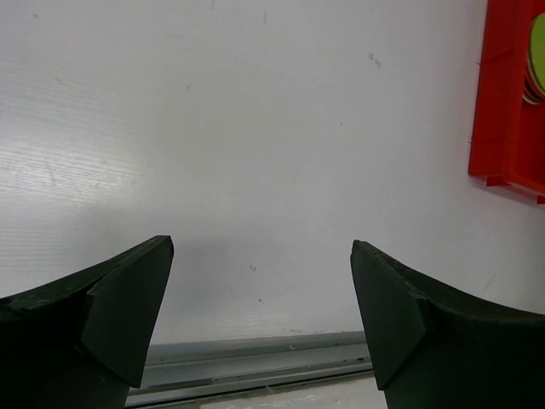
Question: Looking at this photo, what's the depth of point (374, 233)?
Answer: 0.474 meters, roughly.

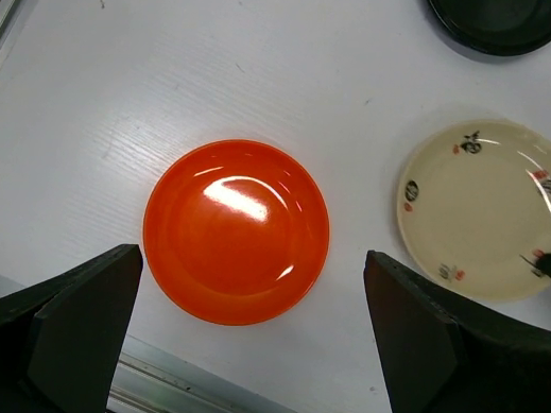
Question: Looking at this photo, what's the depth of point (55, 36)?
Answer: 0.341 meters, roughly.

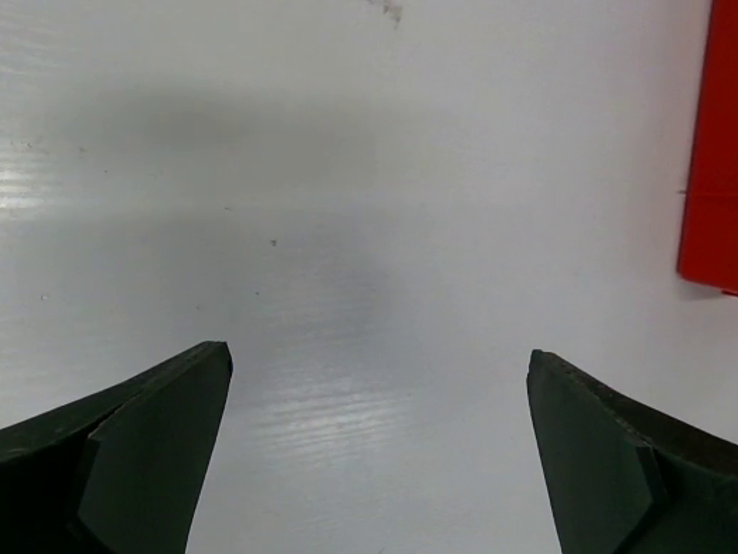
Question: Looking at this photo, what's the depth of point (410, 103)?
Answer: 0.261 meters, roughly.

